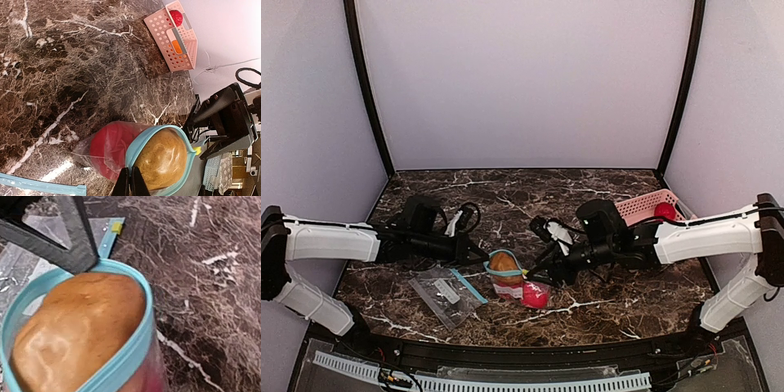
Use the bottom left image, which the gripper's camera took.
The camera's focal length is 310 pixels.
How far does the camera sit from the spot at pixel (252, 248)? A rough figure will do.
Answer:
31cm
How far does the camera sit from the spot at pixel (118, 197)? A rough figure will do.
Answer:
39cm
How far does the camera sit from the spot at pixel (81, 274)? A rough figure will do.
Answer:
16cm
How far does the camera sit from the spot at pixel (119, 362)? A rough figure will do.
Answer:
12cm
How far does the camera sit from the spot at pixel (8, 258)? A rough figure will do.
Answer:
34cm
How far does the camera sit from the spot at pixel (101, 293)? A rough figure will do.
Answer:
14cm
